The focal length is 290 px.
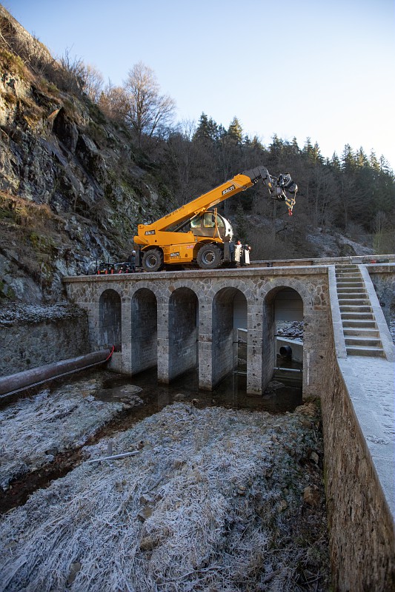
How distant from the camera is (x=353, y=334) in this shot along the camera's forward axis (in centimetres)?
682

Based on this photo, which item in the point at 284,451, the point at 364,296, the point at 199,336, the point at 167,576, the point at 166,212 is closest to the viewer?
the point at 167,576

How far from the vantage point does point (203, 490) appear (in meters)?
5.26

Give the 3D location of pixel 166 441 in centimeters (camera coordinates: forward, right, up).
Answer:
(751, -79, -371)

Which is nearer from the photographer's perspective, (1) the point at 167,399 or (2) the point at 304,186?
(1) the point at 167,399

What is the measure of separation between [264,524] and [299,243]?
2942 centimetres

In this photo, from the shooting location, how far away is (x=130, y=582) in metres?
4.01

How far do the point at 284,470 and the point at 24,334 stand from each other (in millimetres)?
10646

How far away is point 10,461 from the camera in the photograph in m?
6.98

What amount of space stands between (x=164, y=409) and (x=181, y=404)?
0.79 metres

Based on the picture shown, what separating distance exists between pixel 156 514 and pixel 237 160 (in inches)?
1590

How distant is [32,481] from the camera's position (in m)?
6.51

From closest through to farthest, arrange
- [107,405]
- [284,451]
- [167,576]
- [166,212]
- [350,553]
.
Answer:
[350,553], [167,576], [284,451], [107,405], [166,212]

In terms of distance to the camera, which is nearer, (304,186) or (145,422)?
(145,422)

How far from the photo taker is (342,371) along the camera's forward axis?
484 centimetres

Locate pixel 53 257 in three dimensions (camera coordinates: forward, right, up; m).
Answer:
(15.35, -7.48, 2.03)

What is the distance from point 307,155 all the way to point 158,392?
44790 mm

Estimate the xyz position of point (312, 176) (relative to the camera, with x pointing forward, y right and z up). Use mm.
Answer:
(38031, 14813, 15434)

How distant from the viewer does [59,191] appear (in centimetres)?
1914

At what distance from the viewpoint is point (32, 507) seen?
5.49 meters

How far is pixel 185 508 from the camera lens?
4.91m

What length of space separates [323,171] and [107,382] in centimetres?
3798
